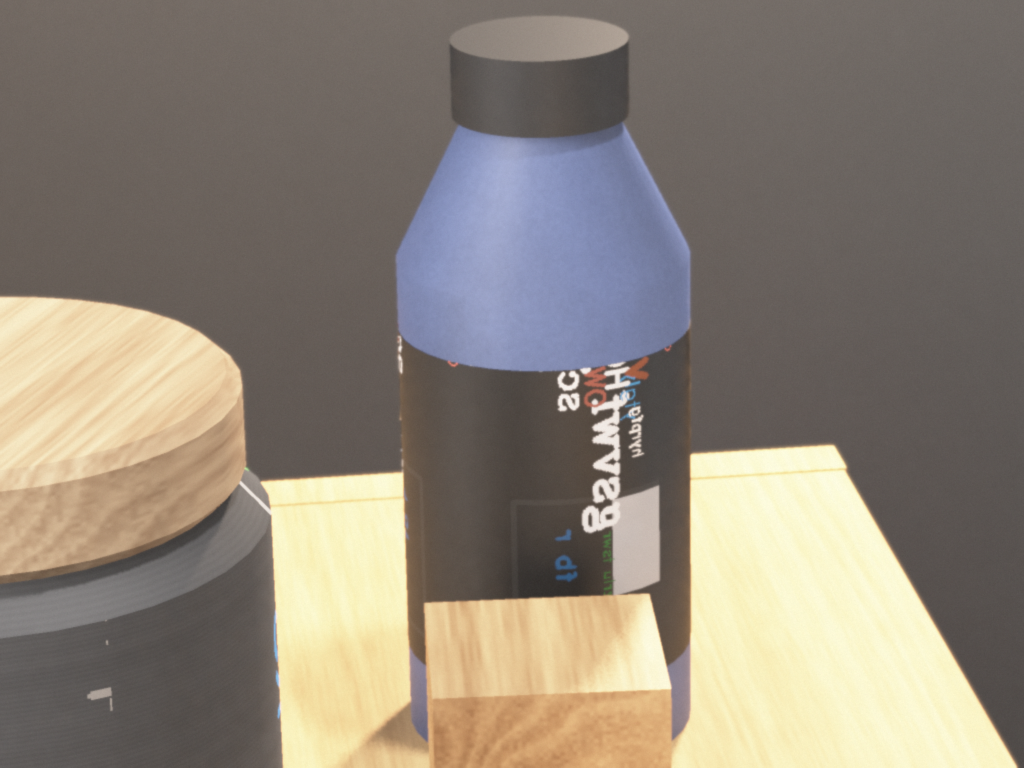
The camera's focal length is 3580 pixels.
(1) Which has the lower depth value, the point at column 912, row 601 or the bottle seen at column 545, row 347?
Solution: the bottle seen at column 545, row 347
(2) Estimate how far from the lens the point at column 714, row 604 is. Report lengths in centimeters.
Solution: 68.3 cm
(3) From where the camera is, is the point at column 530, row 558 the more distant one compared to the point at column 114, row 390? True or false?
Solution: true
